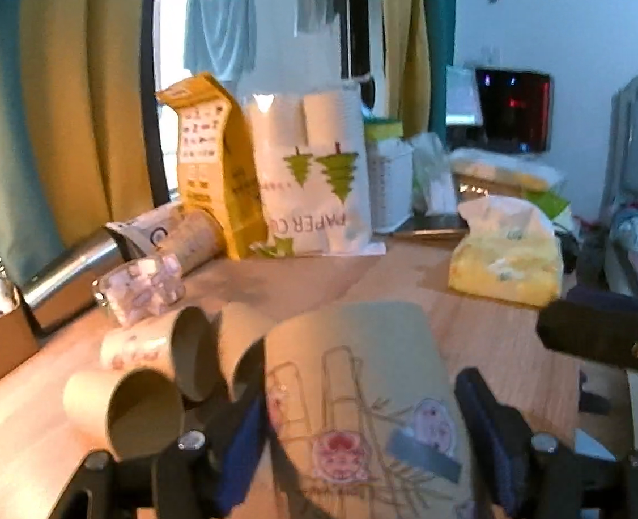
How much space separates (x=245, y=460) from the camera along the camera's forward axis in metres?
0.081

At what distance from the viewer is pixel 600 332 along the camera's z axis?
7.9 centimetres

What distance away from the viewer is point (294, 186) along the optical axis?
0.419m

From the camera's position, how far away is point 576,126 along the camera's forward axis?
1.539m

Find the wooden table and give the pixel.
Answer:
(0, 488)

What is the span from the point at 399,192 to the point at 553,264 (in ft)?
0.840

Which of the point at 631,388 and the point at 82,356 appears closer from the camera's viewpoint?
the point at 82,356

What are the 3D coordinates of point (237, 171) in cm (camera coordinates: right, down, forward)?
(-10.9, -11.6, 44.2)

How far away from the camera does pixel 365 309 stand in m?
0.099

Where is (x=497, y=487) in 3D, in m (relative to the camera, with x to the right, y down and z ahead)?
(0.042, 0.055, 0.063)

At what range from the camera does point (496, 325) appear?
0.287m

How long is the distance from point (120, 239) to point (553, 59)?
2.245 meters

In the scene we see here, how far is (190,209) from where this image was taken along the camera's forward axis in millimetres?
508

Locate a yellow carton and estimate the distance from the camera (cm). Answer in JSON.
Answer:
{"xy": [215, 164], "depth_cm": 42.7}

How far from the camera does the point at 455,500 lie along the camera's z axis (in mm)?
64

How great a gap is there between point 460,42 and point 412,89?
1129mm

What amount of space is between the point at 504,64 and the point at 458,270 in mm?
1991

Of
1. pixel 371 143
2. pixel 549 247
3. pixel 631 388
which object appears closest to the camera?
pixel 549 247

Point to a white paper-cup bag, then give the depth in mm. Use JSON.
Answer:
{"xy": [311, 176], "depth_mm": 410}

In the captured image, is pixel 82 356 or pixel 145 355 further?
pixel 82 356

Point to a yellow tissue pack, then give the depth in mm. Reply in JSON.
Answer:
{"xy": [507, 261], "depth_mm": 313}

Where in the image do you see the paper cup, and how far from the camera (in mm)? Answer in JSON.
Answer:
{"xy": [362, 465], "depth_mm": 71}
